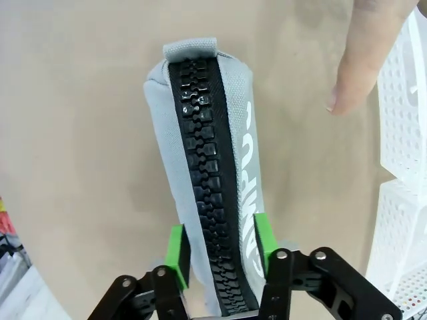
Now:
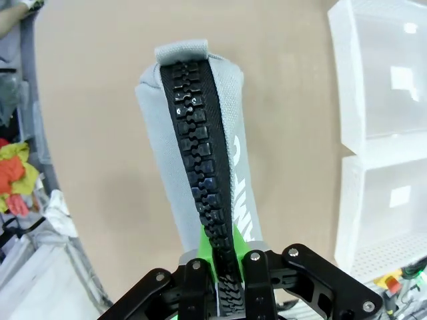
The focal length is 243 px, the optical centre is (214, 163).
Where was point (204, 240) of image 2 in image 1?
moved
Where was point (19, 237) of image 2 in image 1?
[11, 255]
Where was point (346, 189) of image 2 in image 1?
[384, 223]
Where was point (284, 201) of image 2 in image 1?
[305, 243]
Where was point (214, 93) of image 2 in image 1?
moved
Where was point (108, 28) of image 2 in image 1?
[51, 19]
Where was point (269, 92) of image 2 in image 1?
[286, 97]
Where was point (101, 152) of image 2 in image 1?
[54, 191]
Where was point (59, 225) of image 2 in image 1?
hidden
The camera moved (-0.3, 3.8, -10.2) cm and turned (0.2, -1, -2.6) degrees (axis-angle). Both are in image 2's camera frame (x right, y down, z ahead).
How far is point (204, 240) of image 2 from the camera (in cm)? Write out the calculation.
Same point in image 1: it moved, so can't triangulate
Depth by eye ≈ 12.5 cm
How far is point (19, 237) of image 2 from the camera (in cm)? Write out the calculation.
Same point in image 1: (11, 255)
Lens distortion: too large to triangulate
Depth by eye ≈ 129.7 cm
